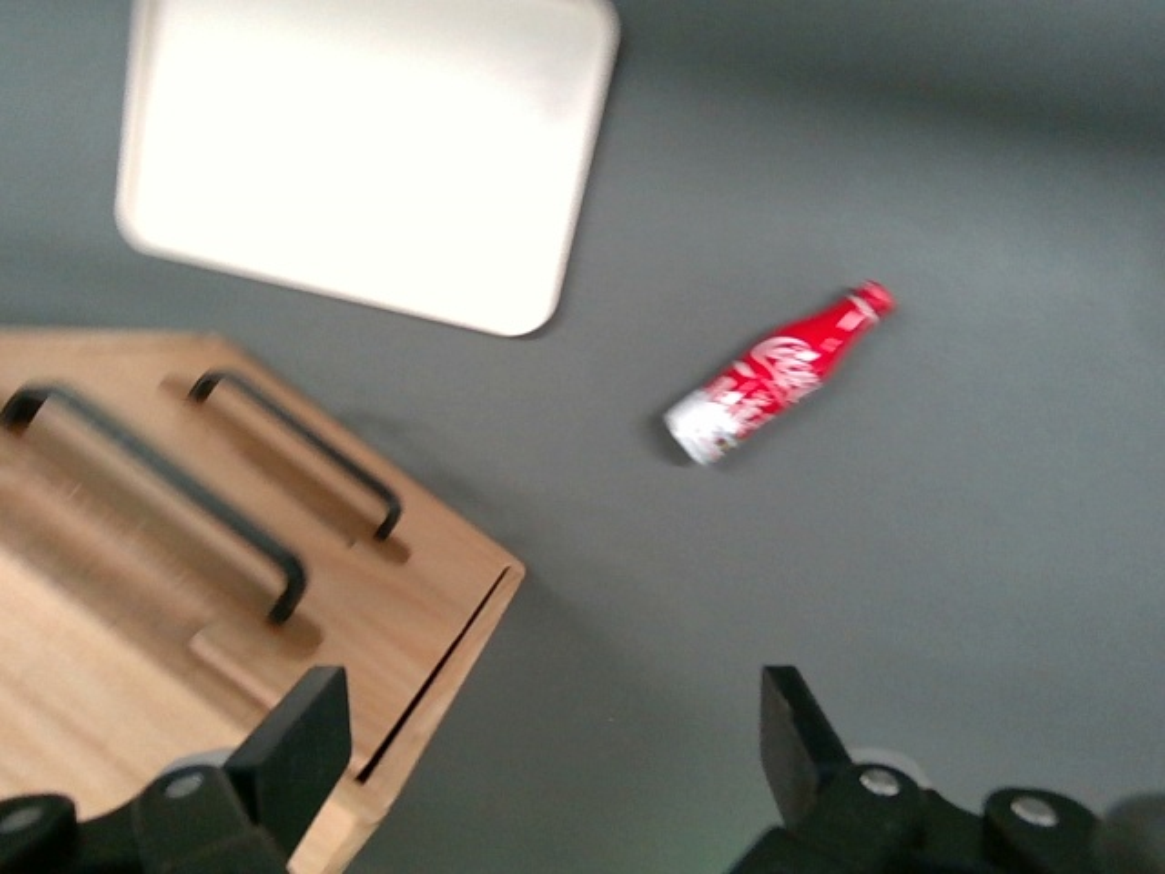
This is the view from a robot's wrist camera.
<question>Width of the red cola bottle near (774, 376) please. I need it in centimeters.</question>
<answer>I'd put it at 5.5 centimeters.</answer>
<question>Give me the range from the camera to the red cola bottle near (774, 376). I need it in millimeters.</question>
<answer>That's 531 millimeters.</answer>
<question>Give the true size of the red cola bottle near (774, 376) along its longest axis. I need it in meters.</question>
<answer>0.194 meters.</answer>
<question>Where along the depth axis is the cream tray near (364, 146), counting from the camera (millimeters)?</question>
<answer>About 576 millimeters from the camera.</answer>
